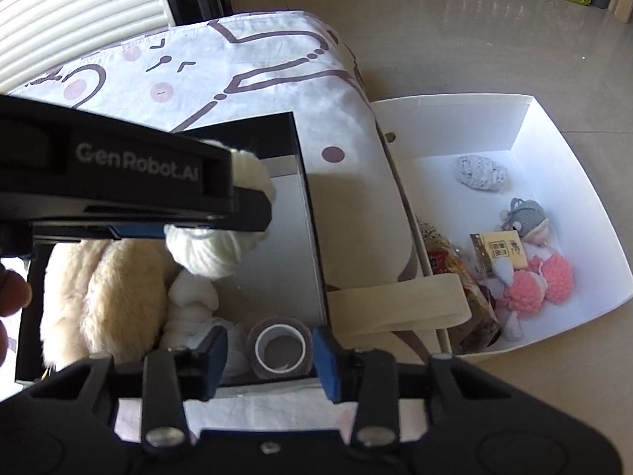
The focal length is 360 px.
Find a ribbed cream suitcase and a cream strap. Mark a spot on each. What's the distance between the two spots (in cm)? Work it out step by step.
Ribbed cream suitcase: pixel (87, 10), depth ≈ 41.1 cm
Cream strap: pixel (396, 302), depth ≈ 23.6 cm
Gap across the image ≈ 53.7 cm
Depth gap = 41.1 - 23.6 = 17.5 cm
Distance = √(gap across the image² + depth gap²) = √(53.7² + 17.5²) = 56.5 cm
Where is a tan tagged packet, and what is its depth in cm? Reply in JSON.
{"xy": [500, 250], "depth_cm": 37.9}
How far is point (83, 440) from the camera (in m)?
0.051
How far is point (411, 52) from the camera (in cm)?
65.5
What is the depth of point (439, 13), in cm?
73.1
